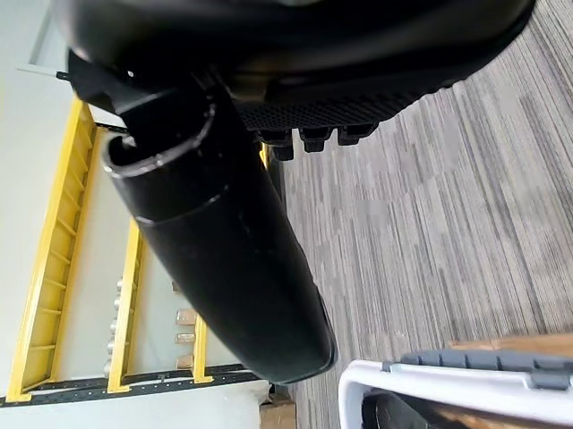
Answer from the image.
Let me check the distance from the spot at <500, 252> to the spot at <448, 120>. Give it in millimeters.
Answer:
396
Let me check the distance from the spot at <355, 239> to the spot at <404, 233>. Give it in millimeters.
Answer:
261
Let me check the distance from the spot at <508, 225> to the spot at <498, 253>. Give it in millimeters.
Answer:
68
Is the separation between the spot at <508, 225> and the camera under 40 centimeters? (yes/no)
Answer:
No.
